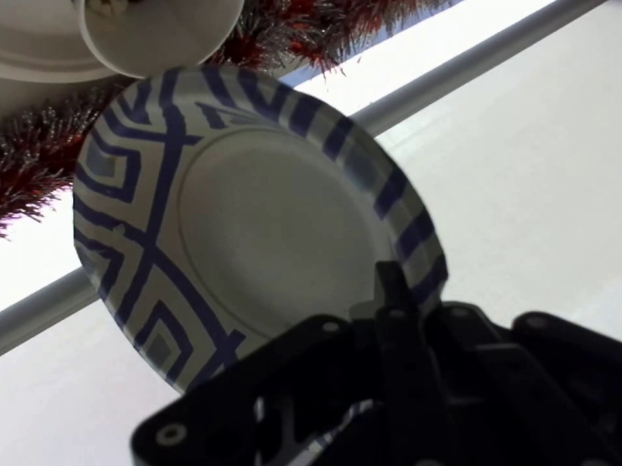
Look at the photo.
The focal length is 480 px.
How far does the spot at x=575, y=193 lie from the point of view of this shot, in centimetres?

57.4 centimetres

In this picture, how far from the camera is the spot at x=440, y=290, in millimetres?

137 millimetres

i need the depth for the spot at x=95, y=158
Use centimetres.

18.4 centimetres

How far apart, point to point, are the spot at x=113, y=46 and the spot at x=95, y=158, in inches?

4.3 inches

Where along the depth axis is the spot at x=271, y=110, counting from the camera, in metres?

0.138 metres

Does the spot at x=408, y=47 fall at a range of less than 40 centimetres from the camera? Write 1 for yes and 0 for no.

0

